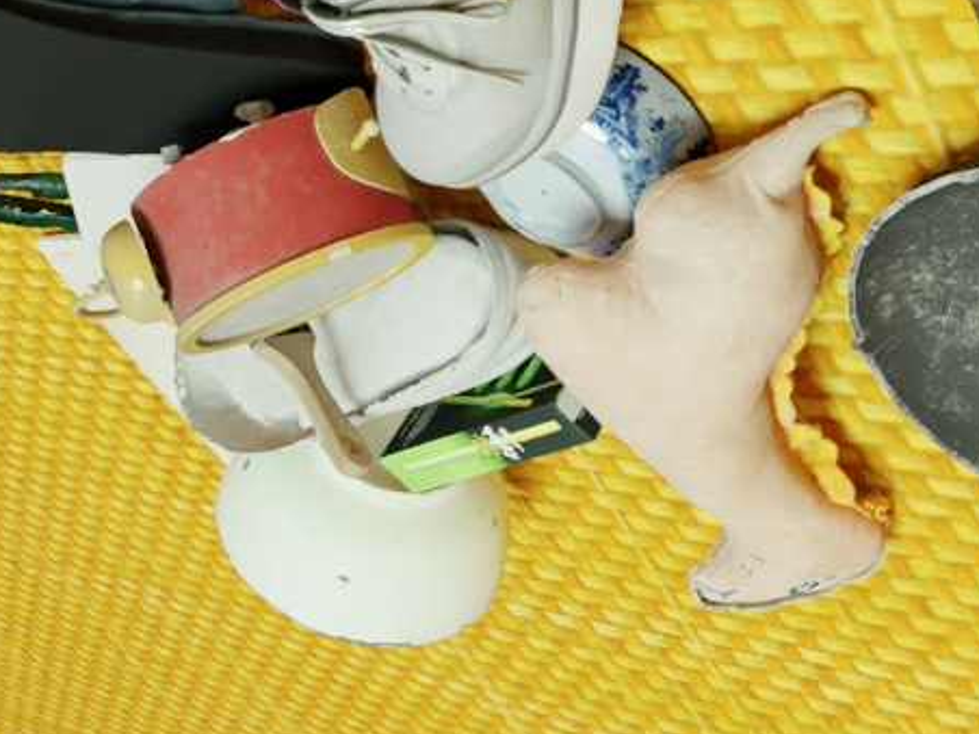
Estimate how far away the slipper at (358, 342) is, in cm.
94.6
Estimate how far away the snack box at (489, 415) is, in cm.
91.0
